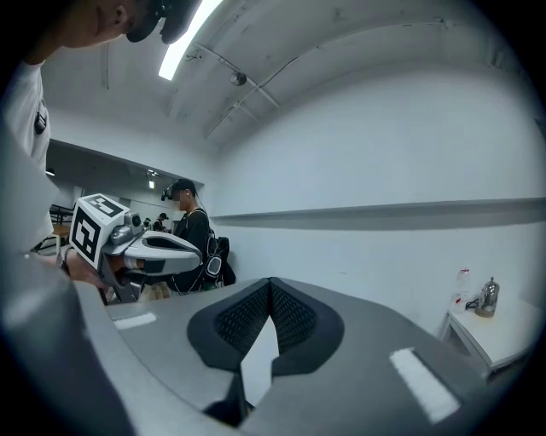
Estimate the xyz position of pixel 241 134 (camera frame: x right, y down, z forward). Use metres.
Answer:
(-0.564, -1.463, 2.108)

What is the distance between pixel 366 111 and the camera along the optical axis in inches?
30.23

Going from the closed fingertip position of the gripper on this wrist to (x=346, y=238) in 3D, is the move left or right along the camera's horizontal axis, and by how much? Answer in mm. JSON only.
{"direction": "right", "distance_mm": 596}

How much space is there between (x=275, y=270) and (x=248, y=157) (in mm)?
1539

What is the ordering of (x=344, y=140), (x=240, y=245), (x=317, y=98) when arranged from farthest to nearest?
(x=240, y=245)
(x=317, y=98)
(x=344, y=140)

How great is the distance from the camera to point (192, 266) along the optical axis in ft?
0.542

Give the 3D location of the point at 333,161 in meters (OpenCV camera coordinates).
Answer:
(0.504, -0.429, 0.935)

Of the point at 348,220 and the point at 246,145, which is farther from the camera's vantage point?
the point at 246,145

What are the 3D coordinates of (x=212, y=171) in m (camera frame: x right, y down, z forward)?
(-1.241, -0.891, 2.458)

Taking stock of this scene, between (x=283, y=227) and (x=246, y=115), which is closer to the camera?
(x=283, y=227)

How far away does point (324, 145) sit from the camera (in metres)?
1.009

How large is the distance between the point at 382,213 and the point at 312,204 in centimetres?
53.7

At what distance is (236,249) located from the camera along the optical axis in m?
1.828

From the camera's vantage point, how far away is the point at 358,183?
0.786 meters

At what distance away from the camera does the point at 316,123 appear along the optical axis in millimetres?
1095

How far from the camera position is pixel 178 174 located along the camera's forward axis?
1972 millimetres

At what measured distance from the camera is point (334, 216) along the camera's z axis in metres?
1.009

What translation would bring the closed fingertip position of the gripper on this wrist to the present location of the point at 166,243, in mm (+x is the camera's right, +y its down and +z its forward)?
(-164, -4, 66)

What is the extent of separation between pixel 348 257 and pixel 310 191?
0.613m

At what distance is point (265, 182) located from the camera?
142.2 cm

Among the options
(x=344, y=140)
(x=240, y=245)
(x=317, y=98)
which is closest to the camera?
(x=344, y=140)

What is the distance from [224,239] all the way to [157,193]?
6223mm

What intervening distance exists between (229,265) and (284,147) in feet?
5.994

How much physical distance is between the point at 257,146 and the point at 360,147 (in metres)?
1.326

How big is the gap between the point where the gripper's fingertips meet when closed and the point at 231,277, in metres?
1.873

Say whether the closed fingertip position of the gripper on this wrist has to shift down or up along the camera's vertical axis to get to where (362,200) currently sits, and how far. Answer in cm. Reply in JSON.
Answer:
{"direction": "up", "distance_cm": 14.6}

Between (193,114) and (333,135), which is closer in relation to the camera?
(333,135)
